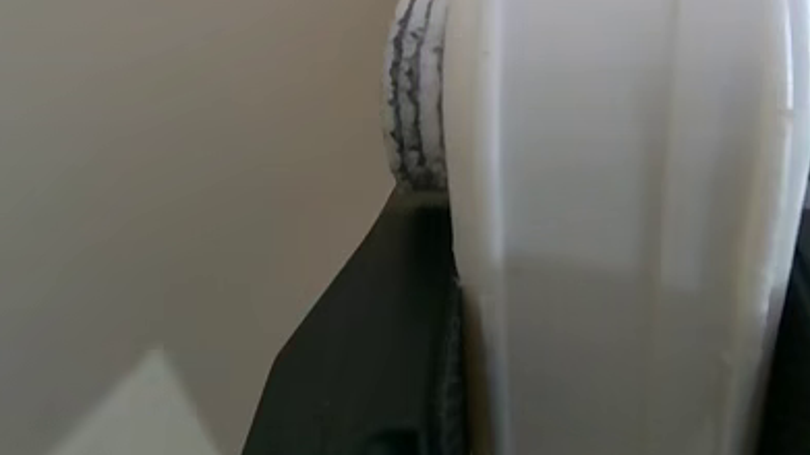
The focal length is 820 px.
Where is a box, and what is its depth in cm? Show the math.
Location: (632, 139)
Edges: (450, 180), (806, 180)
Size in pixels = 806 - 450 = 356 px
Real size ≈ 2.7 cm
Distance = focal length · real size / size in pixels = 820 · 2.7 / 356 = 6.2 cm
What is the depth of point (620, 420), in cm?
6.5
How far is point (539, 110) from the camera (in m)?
0.058
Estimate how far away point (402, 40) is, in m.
0.073
